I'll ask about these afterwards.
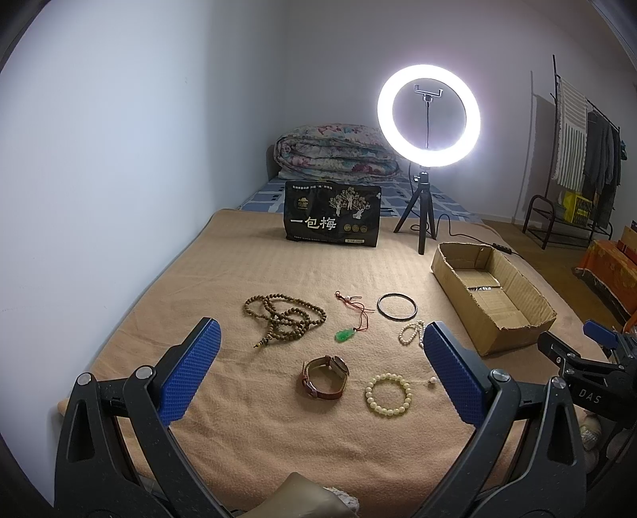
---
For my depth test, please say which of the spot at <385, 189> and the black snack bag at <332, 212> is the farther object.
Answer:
the spot at <385, 189>
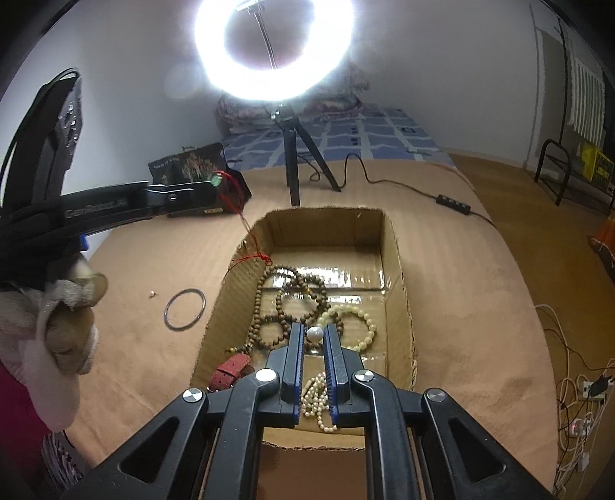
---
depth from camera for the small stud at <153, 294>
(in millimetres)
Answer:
326 mm
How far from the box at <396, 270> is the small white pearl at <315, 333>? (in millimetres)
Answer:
123 mm
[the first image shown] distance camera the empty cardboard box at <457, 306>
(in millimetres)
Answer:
370 mm
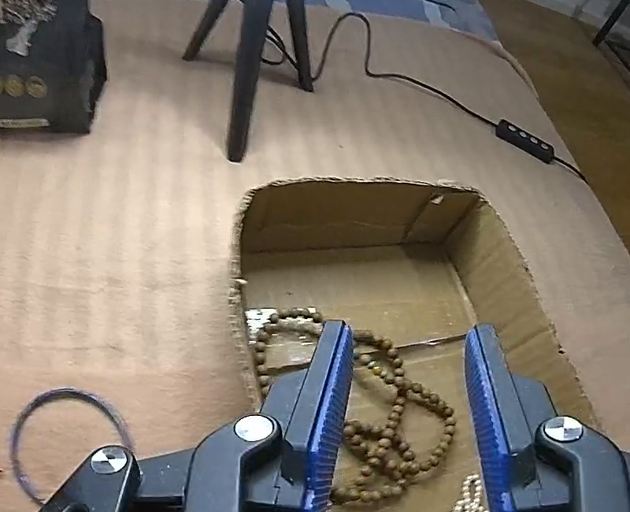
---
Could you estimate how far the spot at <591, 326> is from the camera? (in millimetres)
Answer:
354 mm
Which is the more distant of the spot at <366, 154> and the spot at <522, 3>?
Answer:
the spot at <522, 3>
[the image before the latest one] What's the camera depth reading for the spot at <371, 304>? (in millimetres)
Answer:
258 mm
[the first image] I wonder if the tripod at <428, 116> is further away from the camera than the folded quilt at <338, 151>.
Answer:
nope
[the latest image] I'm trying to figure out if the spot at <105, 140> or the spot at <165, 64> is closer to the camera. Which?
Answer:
the spot at <105, 140>
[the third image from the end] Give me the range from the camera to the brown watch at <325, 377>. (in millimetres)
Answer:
282 mm
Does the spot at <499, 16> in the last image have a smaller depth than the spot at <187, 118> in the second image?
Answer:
nope
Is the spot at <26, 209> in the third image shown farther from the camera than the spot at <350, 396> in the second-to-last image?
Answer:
yep
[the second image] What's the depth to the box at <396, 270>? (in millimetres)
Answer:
225 mm
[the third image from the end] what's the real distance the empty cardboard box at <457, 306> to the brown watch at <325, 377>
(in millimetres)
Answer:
256 mm
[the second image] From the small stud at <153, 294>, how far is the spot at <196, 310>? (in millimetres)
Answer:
109 mm
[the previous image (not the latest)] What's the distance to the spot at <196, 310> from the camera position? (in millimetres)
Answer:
293 mm
